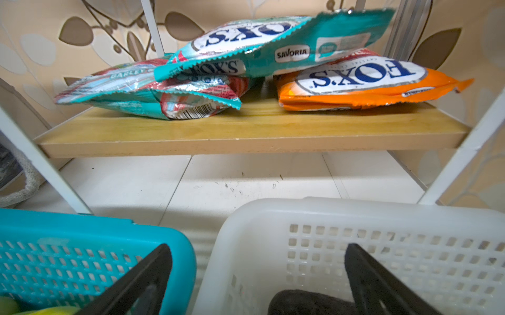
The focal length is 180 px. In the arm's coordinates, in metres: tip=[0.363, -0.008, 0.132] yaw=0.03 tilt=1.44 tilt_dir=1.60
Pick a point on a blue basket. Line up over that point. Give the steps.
Blue basket: at (65, 255)
Spot straight below the gripper: (258, 308)
Gap right in the picture ≈ -0.153 m
Gap up in the picture ≈ 0.027 m
Picture right, in the arm's axes = (cos(yaw), sin(yaw)) = (cos(0.03), sin(0.03)) = (1.000, 0.030)
Picture up, in the arm's axes = (-sin(yaw), cos(yaw)) = (-0.030, 1.000)
Move = gap right × picture right + gap up × picture up = -0.153 × (1.000, 0.030) + 0.027 × (-0.030, 1.000) = (-0.154, 0.022) m
Target = tip + move = (0.363, -0.008) + (-0.154, 0.022) = (0.209, 0.014) m
Length of the move = √((-0.154)² + 0.022²) = 0.156 m
Lined up before moving (within 0.02 m)? 0.156 ≥ 0.02, so no
